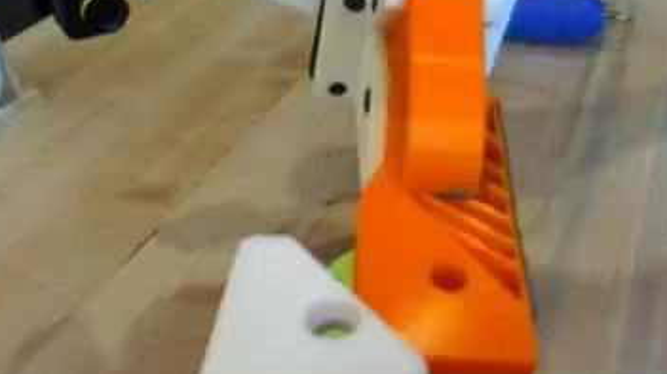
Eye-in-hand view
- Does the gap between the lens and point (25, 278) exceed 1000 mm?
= No
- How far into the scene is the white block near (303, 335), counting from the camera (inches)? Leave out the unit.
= 4.4
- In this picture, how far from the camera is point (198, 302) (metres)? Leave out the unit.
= 0.398
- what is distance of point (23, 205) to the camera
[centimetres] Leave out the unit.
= 49.2
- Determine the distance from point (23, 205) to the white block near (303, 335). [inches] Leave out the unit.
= 16.9
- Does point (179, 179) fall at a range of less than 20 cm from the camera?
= No
